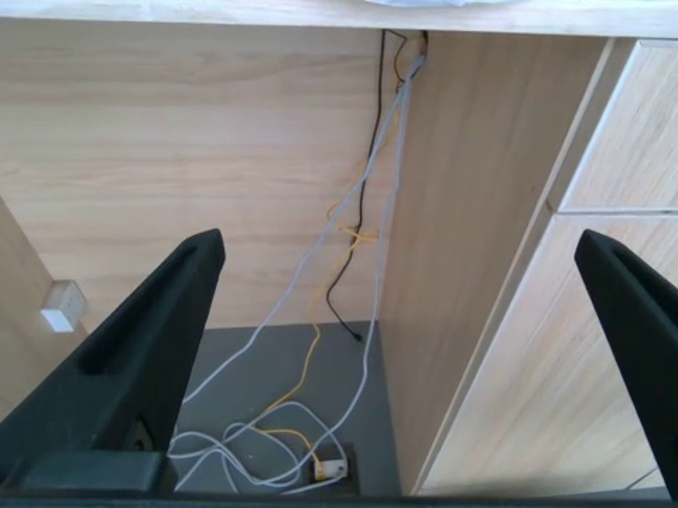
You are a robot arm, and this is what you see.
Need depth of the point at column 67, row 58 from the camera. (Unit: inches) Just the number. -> 28.8
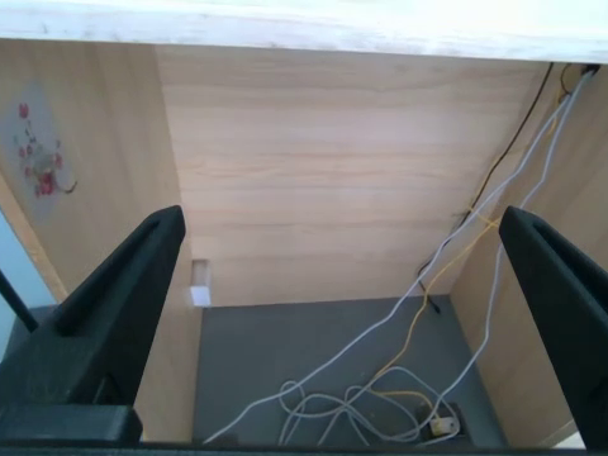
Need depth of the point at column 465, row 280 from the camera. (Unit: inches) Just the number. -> 45.2
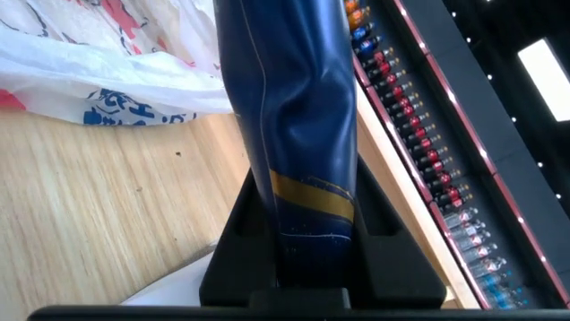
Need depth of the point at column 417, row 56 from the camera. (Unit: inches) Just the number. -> 72.4
